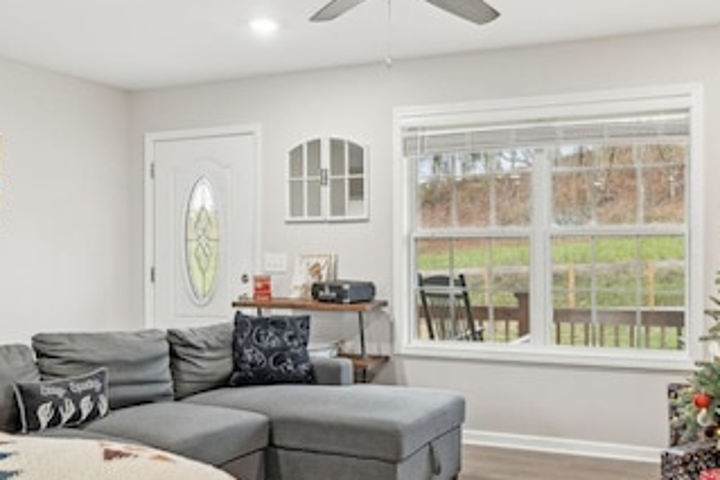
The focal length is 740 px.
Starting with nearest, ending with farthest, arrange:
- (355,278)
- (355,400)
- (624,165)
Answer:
(355,400)
(624,165)
(355,278)

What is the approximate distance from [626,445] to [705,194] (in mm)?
1575

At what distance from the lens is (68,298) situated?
577 centimetres

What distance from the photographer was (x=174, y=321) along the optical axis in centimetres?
611

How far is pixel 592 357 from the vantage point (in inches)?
173

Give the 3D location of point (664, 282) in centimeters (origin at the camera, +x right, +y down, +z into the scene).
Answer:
(187, 26, 432)

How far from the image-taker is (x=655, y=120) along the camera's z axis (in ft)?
14.1

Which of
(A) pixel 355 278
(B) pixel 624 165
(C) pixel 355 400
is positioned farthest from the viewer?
(A) pixel 355 278

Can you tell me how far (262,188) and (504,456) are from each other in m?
2.67

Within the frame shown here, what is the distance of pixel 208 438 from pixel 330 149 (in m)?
2.65

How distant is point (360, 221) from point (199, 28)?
1.61 meters

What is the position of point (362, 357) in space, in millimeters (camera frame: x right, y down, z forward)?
(27, 803, 5003)

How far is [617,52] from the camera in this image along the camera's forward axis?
4415 millimetres

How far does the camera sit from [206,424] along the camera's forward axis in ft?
11.1

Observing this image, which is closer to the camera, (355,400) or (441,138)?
(355,400)

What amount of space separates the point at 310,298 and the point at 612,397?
84.0 inches

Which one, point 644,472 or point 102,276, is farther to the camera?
point 102,276

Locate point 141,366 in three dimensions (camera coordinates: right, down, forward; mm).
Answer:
(-1100, 653, 3889)

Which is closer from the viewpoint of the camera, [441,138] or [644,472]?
[644,472]

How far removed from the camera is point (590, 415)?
4388 millimetres

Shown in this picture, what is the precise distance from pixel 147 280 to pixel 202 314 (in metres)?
0.58

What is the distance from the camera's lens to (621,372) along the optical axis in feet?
14.2

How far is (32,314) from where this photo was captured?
5513mm
